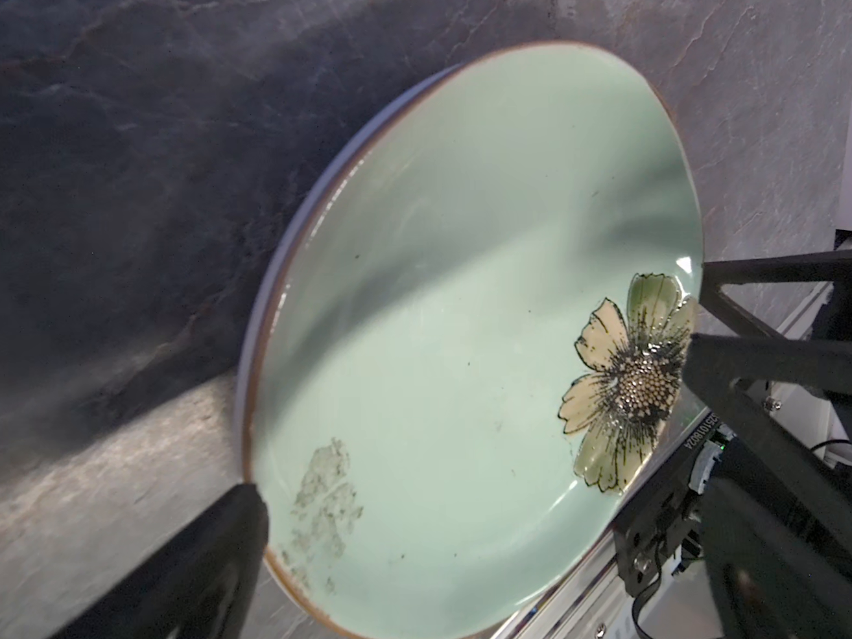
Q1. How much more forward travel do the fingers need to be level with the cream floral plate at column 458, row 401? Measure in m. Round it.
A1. 0.06m

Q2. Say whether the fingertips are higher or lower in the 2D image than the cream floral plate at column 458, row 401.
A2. lower

